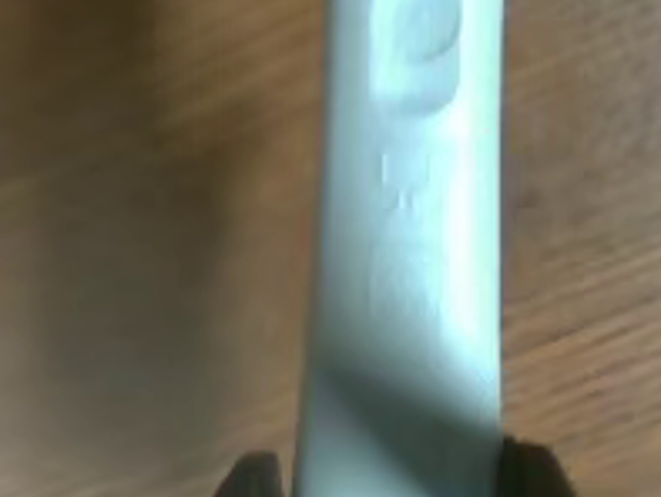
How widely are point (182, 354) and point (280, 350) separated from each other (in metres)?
0.01

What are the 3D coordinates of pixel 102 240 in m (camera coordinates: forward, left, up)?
(0.131, 0.027, 0.001)

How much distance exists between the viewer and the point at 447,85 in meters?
0.08

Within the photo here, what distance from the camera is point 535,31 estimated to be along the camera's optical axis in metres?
0.12

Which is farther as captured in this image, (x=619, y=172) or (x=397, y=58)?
(x=619, y=172)

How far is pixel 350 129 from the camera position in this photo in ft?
0.27

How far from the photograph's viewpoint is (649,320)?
0.440 ft

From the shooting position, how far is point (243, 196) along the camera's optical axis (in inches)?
5.01

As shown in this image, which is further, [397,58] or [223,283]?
[223,283]

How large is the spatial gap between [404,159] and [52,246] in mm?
64

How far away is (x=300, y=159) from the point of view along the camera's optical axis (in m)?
0.12

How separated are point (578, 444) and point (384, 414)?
2.59 inches

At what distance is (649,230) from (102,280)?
0.07 metres

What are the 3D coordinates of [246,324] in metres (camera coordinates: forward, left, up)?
(0.136, 0.010, -0.009)

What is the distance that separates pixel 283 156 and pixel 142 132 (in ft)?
0.05

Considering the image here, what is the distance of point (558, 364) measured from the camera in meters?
0.14

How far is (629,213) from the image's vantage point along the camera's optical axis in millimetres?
127

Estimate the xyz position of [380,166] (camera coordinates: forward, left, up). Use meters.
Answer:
(0.081, -0.004, 0.006)

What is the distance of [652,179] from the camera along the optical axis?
125mm
